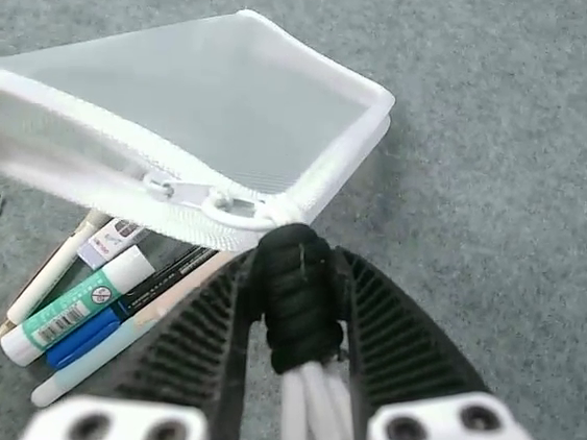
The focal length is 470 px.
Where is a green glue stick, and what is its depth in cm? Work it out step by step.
Position in the image: (26, 343)
Edges: (66, 292), (86, 320)
Size in pixels = √((86 - 66)² + (320 - 292)²) = 34 px
True size ≈ 1.8 cm
Distance from the camera = focal length × true size / size in pixels = 470 × 1.8 / 34 = 24.9 cm
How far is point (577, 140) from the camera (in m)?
0.34
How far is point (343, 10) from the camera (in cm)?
34.8
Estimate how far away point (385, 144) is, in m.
0.32
